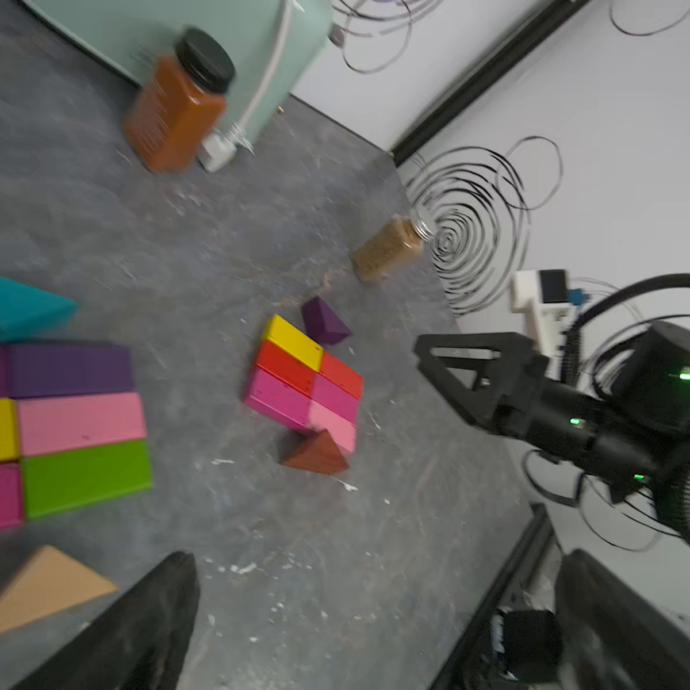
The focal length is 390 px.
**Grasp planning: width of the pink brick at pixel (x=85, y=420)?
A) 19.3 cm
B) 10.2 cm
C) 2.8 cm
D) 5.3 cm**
C

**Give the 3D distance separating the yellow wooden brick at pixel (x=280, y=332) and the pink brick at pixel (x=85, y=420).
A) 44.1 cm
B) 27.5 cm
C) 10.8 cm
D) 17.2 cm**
D

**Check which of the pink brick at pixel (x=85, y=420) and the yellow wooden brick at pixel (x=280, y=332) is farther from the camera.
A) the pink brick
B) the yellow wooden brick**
B

